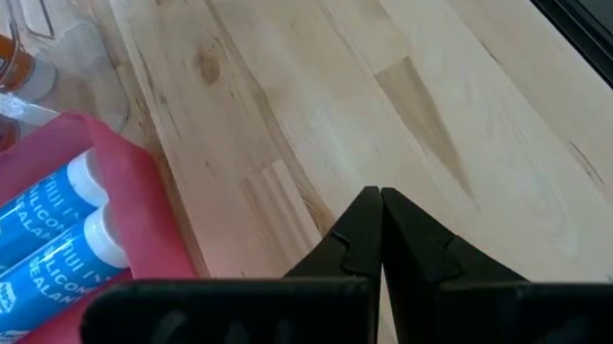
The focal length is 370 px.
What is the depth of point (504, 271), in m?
0.061
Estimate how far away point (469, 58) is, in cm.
29.1
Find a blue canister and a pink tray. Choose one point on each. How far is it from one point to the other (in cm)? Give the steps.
Blue canister: at (79, 260), depth ≈ 25.3 cm
Pink tray: at (74, 132), depth ≈ 27.1 cm
Offset in the image plane ≈ 9.2 cm
Depth offset = 27.1 - 25.3 = 1.8 cm
Straight-line distance = sqrt(offset in the image plane^2 + depth offset^2) = sqrt(9.2^2 + 1.8^2) = 9.4 cm
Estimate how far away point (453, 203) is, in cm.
26.1
